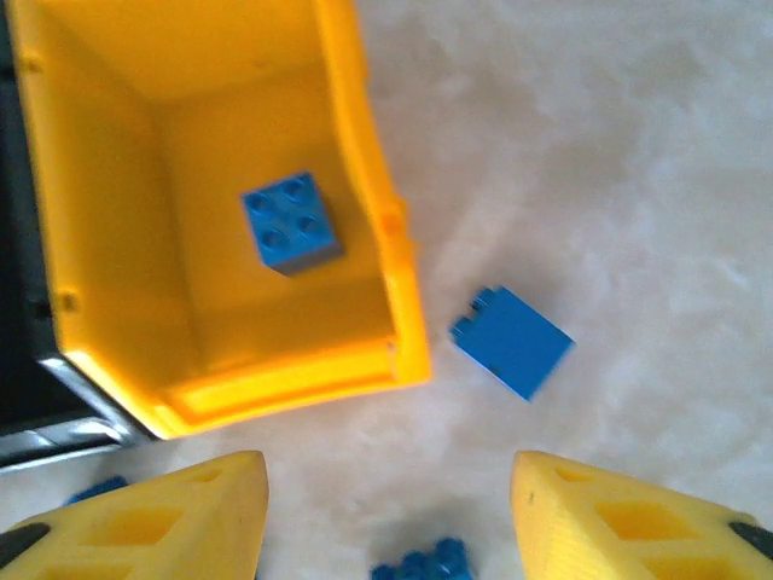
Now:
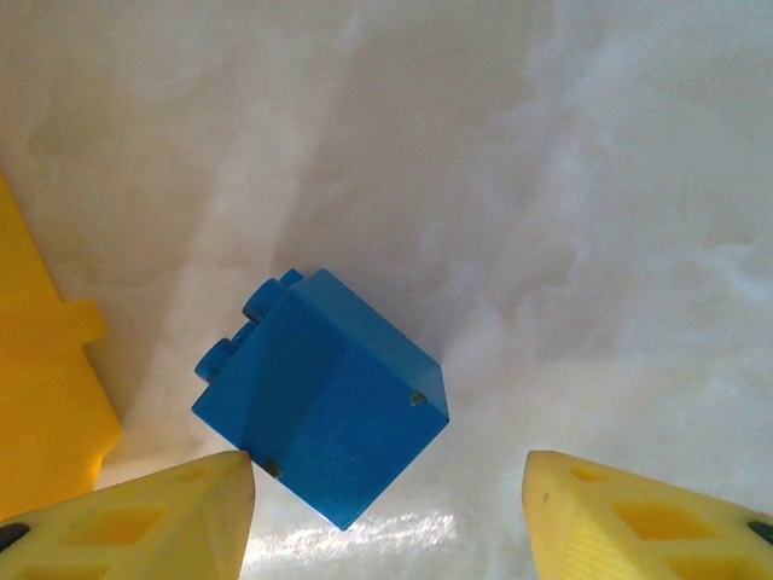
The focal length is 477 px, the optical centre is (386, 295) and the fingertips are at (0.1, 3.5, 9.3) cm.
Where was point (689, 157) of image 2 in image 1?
[705, 212]
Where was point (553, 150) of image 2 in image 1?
[638, 203]
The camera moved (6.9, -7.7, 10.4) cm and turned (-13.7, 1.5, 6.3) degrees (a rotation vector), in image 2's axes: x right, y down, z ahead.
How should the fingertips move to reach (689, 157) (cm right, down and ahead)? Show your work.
Match in image 1: (705, 212)
Lens distortion: small
Corrected for the turn = (705, 212) rotated by (13.7, -1.5, -6.3) degrees = (695, 52)
Shift in y = 52 - 157 = -105 px
Pixels from centre = 52 - 295 = -243 px
Depth = (focal length · move down - pixels from centre · move ahead) / shift = (477 · (-7.7) - (-243) · 10.4) / (-105) = (-3672.9 - (-2527.2)) / (-105) = -1145.7 / (-105) = 10.9 cm
Right of the camera = (x - centre x) · depth / focal length = (689 - 386) · 10.9 / 477 = 6.9 cm
Down from the camera = (y - centre y) · depth / focal length = (157 - 295) · 10.9 / 477 = -3.2 cm
From the fingertips = (right, down, depth) - fingertips = (6.9, -3.2, 10.9) - (0.1, 3.5, 9.3) = (6.8, -6.7, 1.6) cm
Is that point where the fingertips would close? no
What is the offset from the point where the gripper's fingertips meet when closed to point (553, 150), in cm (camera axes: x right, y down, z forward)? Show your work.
Match in image 1: (638, 203)
Lens distortion: small
Corrected for the turn = (638, 203) rotated by (13.7, -1.5, -6.3) degrees = (624, 49)
Shift in y = 49 - 150 = -101 px
Pixels from centre = 49 - 295 = -246 px
Depth = (focal length · move down - pixels from centre · move ahead) / shift = (477 · (-7.7) - (-246) · 10.4) / (-101) = (-3672.9 - (-2558.4)) / (-101) = -1114.5 / (-101) = 11.0 cm
Right of the camera = (x - centre x) · depth / focal length = (553 - 386) · 11.0 / 477 = 3.9 cm
Down from the camera = (y - centre y) · depth / focal length = (150 - 295) · 11.0 / 477 = -3.3 cm
From the fingertips = (right, down, depth) - fingertips = (3.9, -3.3, 11.0) - (0.1, 3.5, 9.3) = (3.8, -6.8, 1.7) cm
Is that point where the fingertips would close? no
